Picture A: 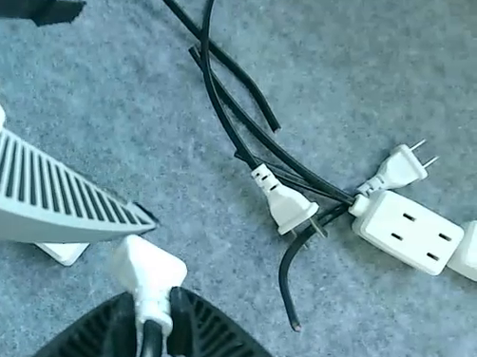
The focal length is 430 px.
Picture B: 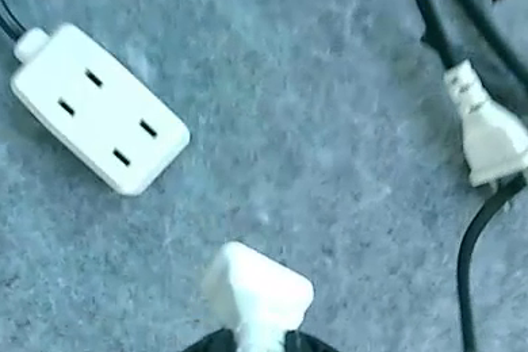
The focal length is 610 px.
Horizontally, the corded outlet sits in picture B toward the left.
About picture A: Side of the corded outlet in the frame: right.
